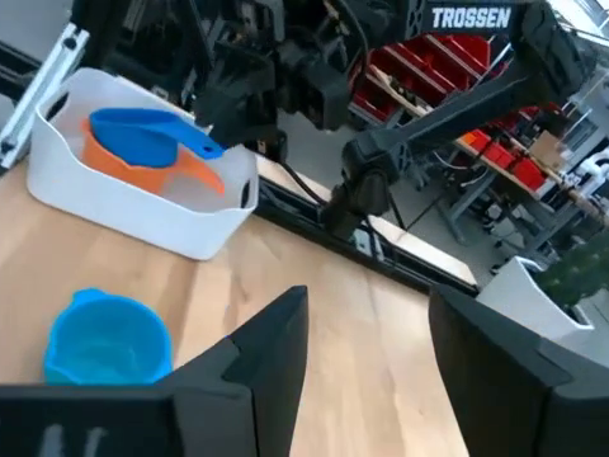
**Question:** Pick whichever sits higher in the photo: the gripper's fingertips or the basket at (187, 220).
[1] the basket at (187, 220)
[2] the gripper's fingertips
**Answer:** [1] the basket at (187, 220)

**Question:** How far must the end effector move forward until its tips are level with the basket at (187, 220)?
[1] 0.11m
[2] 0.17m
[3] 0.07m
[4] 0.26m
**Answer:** [4] 0.26m

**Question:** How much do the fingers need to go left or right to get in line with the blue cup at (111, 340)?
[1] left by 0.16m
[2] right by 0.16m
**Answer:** [1] left by 0.16m

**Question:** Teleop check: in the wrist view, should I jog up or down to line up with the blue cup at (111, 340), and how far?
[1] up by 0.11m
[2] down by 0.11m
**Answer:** [2] down by 0.11m

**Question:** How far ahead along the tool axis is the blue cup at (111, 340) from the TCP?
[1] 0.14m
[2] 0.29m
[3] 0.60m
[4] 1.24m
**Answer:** [1] 0.14m

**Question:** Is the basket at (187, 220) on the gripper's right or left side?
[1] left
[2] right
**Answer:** [1] left

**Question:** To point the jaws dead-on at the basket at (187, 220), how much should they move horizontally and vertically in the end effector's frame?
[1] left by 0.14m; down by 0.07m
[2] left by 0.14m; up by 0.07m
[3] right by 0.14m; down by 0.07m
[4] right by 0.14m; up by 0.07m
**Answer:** [1] left by 0.14m; down by 0.07m

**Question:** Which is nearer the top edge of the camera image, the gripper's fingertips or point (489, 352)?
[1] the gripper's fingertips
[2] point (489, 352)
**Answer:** [1] the gripper's fingertips

